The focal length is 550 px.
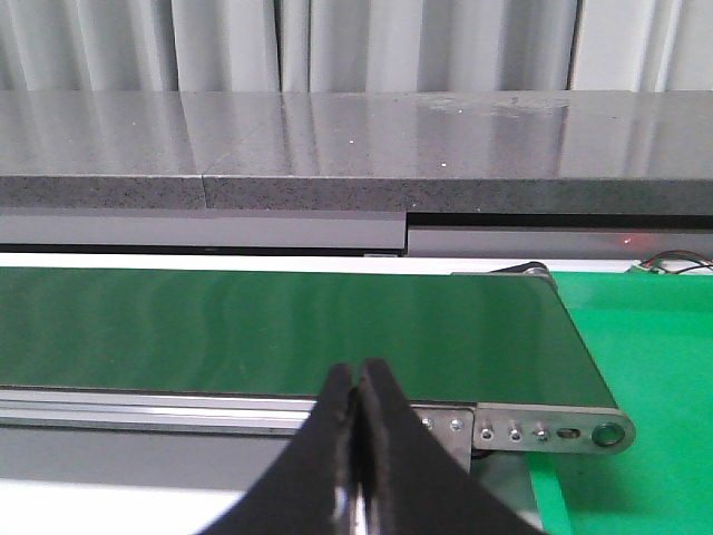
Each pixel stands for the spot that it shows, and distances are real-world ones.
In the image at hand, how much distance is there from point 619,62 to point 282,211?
0.823 m

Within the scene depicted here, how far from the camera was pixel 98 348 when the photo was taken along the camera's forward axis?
1.119ft

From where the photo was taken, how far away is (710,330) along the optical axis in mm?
467

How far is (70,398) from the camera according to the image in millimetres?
307

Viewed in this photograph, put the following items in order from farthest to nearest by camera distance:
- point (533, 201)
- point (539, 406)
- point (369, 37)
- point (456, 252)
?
point (369, 37), point (456, 252), point (533, 201), point (539, 406)

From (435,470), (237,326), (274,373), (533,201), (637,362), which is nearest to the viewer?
(435,470)

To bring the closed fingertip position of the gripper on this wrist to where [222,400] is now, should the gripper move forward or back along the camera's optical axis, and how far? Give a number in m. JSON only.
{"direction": "forward", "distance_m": 0.184}

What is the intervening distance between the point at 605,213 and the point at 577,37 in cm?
65.6

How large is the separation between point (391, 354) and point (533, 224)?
1.112 ft

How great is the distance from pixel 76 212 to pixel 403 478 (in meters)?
0.636

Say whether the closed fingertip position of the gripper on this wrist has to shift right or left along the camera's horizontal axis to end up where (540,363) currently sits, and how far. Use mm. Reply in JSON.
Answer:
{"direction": "right", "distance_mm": 106}

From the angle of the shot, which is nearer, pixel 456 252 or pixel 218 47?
pixel 456 252

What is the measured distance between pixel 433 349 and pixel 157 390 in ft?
0.529

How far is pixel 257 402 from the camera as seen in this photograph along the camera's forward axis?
0.984 feet

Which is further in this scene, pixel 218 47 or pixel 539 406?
pixel 218 47

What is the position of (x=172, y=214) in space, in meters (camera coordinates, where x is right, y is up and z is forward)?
(-0.201, 0.044, 0.610)

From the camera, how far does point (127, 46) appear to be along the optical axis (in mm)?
1159

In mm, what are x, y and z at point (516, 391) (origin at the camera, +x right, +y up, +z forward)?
(88, -74, 298)

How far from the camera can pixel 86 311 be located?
1.255ft

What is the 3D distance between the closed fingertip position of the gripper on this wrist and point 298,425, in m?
0.200

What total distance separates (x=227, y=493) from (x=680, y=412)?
30.3 cm

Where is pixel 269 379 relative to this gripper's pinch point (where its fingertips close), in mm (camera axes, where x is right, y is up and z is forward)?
(-51, -39, 195)

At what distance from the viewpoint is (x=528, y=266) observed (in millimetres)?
538

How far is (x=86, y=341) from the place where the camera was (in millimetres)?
349

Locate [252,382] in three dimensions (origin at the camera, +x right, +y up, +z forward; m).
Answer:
(-0.057, -0.072, 0.309)

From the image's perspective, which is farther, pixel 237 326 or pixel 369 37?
pixel 369 37

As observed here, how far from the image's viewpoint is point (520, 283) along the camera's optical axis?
0.411 m
